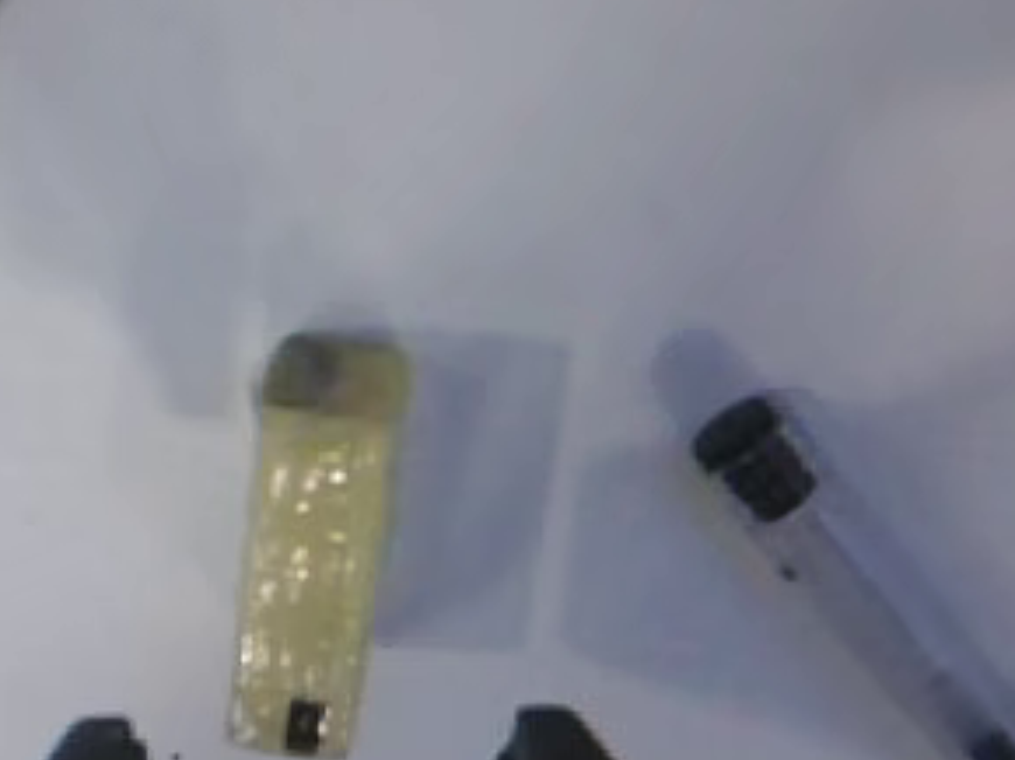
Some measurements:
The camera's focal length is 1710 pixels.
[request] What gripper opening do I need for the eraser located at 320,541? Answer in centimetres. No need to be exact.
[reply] About 1 centimetre
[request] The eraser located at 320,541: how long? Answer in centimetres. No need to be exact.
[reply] About 4 centimetres
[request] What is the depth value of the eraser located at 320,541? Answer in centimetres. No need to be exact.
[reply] About 14 centimetres
